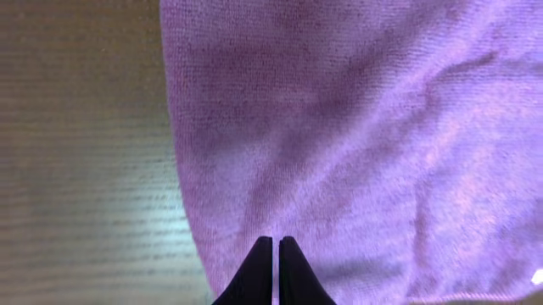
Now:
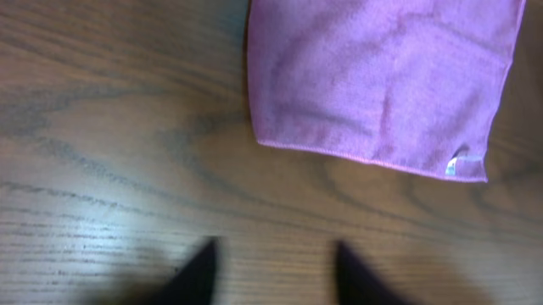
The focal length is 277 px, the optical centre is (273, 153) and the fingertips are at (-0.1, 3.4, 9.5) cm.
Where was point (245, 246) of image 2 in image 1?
out of view
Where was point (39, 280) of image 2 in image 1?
out of view
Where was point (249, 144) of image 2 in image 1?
out of view
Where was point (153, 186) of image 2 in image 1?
out of view
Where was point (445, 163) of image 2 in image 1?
[529, 277]
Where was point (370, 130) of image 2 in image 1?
[398, 266]
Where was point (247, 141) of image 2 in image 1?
out of view
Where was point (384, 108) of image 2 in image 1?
[418, 230]
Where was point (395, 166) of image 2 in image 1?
[445, 297]
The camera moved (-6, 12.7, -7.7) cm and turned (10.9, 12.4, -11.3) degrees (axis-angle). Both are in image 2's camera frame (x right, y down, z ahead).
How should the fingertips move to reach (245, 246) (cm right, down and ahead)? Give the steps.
Match in image 1: out of view, so can't triangulate
Estimated depth ≈ 21.4 cm
Right of the camera = (x - centre x) * depth / focal length = (245 - 273) * 21.4 / 277 = -2.2 cm
Down from the camera = (y - centre y) * depth / focal length = (246 - 153) * 21.4 / 277 = 7.2 cm
From the fingertips = (right, down, depth) - fingertips = (-2.2, 7.2, 21.4) - (-0.1, 3.4, 9.5) = (-2.1, 3.8, 11.9) cm
Between the fingers? no
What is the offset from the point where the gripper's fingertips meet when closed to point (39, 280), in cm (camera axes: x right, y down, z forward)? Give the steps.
Match in image 1: out of view, so can't triangulate
Estimated depth ≈ 17.2 cm
Right of the camera ≈ -14.8 cm
Down from the camera ≈ 8.0 cm
From the fingertips = (right, down, depth) - fingertips = (-14.8, 8.0, 17.2) - (-0.1, 3.4, 9.5) = (-14.7, 4.6, 7.7) cm
Between the fingers? no
